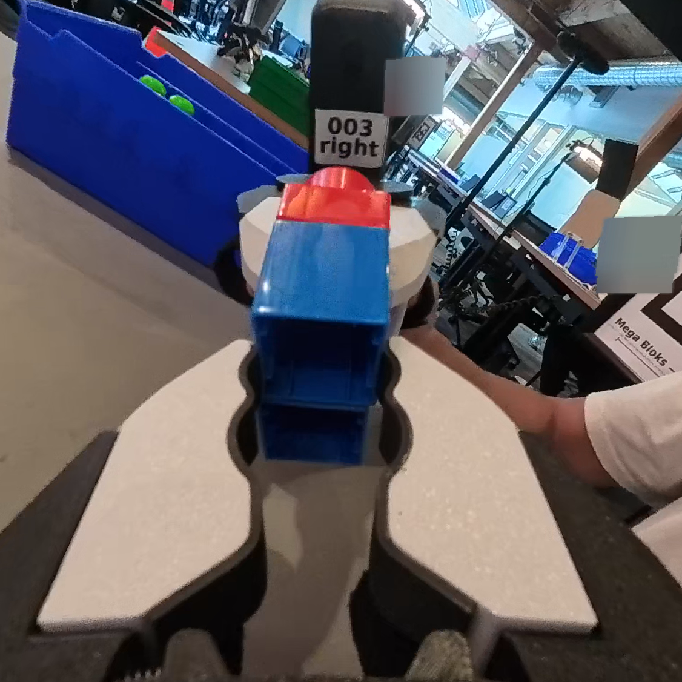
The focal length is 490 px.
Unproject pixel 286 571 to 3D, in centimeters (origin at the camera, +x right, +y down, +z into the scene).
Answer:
(-2.7, 11.2, 22.5)

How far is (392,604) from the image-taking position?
0.234ft

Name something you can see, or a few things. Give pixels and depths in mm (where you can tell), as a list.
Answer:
- bare forearm [530, 418]
- blue block [319, 320]: 112 mm

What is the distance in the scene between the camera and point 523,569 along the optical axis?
0.218 ft

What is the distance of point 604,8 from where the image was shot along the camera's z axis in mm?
5335

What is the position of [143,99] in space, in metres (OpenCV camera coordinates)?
(-0.145, -0.173, 0.367)

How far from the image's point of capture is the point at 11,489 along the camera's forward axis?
7.11 inches

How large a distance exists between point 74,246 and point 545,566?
35.9cm

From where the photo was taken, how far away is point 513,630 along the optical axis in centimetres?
5.9

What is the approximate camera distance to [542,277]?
2471 mm

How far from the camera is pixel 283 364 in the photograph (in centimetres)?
12.7

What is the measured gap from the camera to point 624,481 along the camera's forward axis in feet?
1.488
